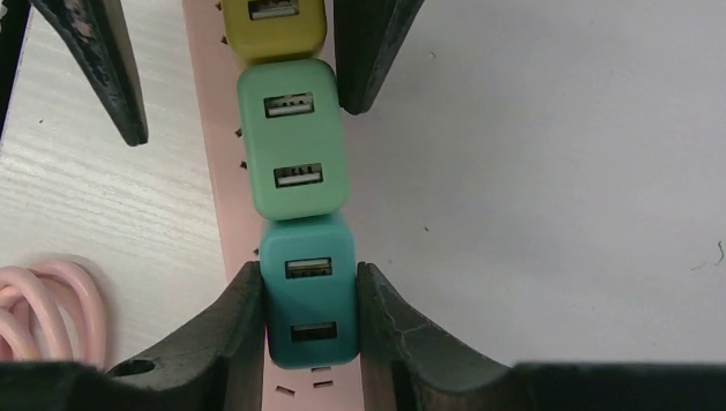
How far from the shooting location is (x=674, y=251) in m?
0.234

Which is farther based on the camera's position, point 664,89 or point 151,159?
point 664,89

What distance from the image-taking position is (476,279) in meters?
0.219

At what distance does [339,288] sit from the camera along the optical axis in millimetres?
133

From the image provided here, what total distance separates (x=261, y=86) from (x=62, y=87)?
107mm

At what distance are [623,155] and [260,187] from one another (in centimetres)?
16.9

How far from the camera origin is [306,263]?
0.132m

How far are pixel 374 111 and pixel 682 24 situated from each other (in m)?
0.134

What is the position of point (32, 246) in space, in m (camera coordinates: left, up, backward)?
(0.131, -0.016, -0.186)

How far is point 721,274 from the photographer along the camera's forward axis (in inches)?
9.42

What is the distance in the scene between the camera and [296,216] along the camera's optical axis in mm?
129

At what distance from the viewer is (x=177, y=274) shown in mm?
197

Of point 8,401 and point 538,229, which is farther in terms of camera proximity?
point 538,229

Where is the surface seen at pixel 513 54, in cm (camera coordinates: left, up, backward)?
(-6.0, 6.1, -20.9)

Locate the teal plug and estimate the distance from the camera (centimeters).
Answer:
[307, 319], 13.2 centimeters

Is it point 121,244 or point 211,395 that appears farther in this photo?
point 121,244

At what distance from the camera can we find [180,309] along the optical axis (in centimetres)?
19.9

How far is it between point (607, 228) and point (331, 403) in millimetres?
140
